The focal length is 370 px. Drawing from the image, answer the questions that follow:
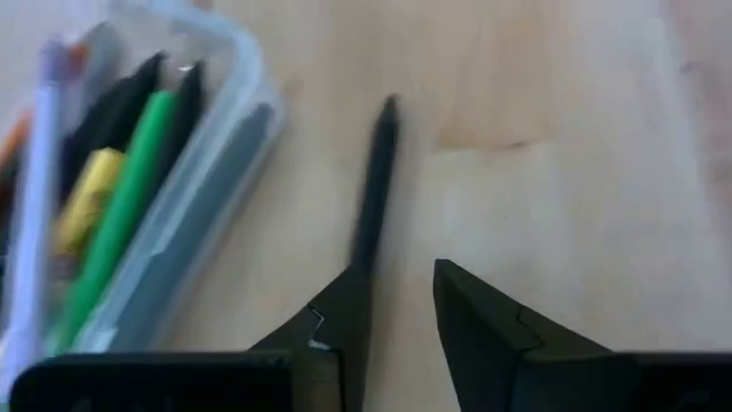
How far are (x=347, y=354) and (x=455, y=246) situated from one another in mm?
78

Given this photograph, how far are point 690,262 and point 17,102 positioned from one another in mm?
280

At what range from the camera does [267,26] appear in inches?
6.38

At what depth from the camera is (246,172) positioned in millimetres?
147

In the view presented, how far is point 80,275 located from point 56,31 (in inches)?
4.96

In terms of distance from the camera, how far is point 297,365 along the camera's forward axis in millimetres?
36

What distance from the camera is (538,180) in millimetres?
132

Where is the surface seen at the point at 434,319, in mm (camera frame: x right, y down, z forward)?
(22, 38, 128)

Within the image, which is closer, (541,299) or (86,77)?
(541,299)

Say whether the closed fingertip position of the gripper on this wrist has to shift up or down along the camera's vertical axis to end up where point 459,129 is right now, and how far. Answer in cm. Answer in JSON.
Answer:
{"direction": "up", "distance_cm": 4.9}

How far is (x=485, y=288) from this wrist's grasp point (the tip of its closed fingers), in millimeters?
31

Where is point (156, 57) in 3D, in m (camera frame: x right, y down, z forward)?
(-0.091, -0.065, 0.156)

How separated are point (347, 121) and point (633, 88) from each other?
10.7cm

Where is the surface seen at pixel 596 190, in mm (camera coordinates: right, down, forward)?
(80, -7, 129)

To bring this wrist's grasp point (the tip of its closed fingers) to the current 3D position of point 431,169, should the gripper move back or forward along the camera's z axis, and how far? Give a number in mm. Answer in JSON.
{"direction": "forward", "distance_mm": 29}

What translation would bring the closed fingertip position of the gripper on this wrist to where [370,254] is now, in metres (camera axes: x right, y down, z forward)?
(-0.010, -0.004, 0.020)

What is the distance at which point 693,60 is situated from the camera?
13.4 centimetres

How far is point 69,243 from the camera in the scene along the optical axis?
13.2cm

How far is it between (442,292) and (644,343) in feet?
0.249

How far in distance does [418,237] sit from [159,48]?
144 millimetres

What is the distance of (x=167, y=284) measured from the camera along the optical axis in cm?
13.6

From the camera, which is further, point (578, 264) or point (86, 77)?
point (86, 77)

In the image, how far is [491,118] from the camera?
0.455ft

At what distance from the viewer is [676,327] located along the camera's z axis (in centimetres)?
11.7
